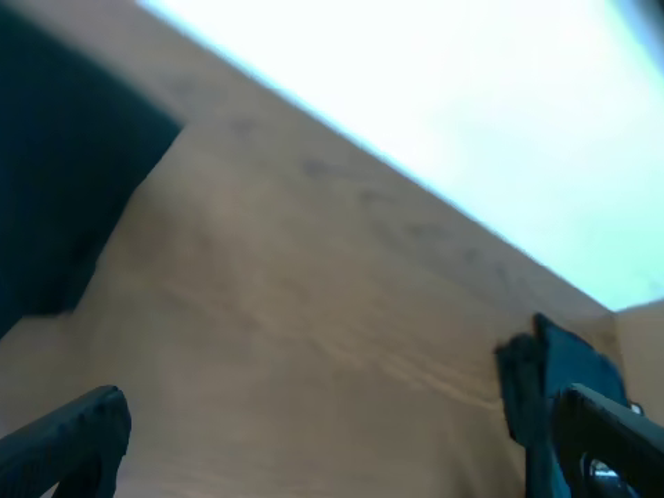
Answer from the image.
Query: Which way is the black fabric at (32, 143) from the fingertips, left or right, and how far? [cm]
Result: Just about 23.1 cm left.
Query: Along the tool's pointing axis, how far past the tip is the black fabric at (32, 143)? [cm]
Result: About 26.2 cm.
